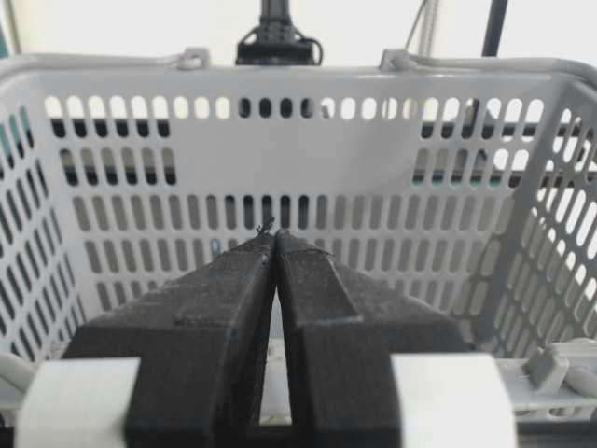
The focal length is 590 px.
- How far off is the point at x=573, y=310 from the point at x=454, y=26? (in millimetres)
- 899 mm
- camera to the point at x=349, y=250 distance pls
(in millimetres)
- 538 mm
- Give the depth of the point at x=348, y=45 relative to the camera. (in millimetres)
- 1194 mm
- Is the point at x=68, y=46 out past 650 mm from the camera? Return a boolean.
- true
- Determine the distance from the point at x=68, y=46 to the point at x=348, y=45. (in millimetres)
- 569 mm
